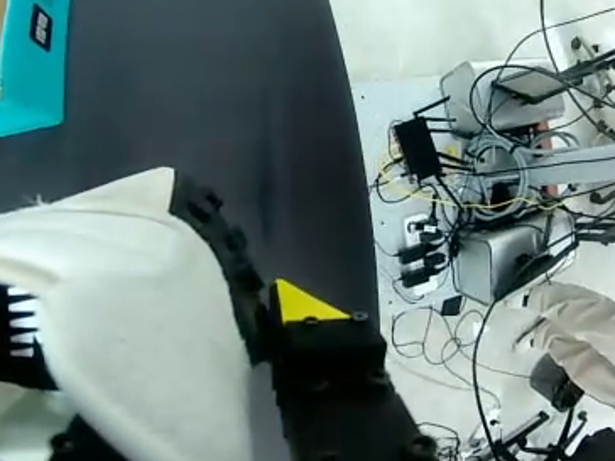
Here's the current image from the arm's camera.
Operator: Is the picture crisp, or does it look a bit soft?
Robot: It looks a bit soft, with fine details blurred.
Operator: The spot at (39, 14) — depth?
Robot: 30 centimetres.
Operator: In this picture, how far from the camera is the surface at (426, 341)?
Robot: 136 centimetres.
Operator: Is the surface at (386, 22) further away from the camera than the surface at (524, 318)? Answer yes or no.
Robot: No.
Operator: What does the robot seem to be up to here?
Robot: The gripper seems to be handling a whitish, soft-looking item above a dark tabletop.
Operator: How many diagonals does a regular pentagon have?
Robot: A regular pentagon has five diagonals.
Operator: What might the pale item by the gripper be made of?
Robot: Fabric or a similar soft material
